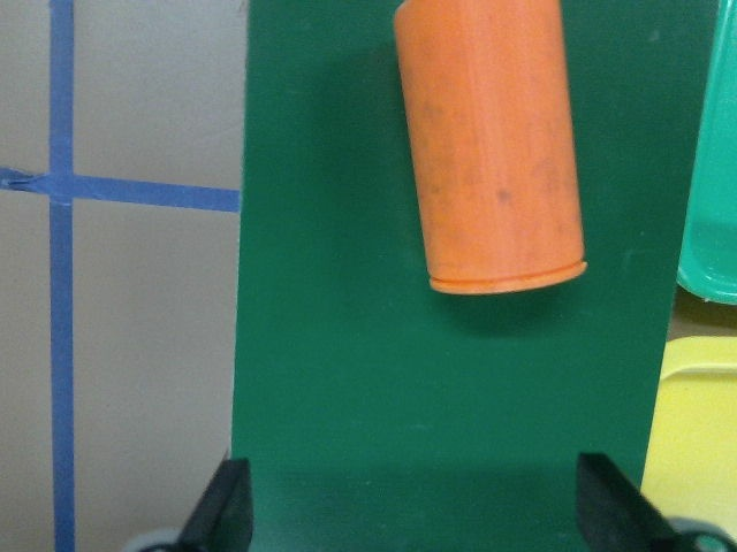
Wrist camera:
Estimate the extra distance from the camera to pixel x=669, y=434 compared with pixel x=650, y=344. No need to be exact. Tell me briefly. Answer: Approximately 3 inches.
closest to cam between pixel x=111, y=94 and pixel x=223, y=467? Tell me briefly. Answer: Pixel x=223, y=467 is closer.
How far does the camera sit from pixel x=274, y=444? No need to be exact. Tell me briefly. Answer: Around 7 inches.
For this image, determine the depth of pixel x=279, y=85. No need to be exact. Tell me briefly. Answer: I'd say 7 inches.
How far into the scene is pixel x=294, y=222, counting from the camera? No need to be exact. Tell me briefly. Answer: Pixel x=294, y=222 sits about 7 inches away.
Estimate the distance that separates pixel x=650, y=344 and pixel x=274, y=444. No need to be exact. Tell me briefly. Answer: Looks like 5 inches.
